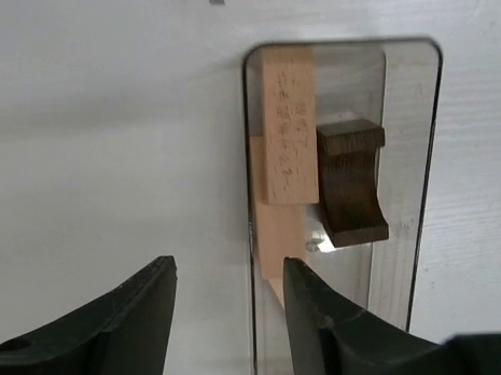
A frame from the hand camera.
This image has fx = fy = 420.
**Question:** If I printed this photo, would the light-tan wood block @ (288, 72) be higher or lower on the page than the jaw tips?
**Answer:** higher

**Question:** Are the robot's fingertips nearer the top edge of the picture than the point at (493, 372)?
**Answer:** yes

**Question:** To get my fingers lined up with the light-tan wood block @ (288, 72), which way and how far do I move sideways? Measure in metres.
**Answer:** 0.027 m to the right

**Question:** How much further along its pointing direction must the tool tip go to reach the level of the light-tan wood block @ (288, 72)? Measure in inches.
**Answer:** 3.6 in

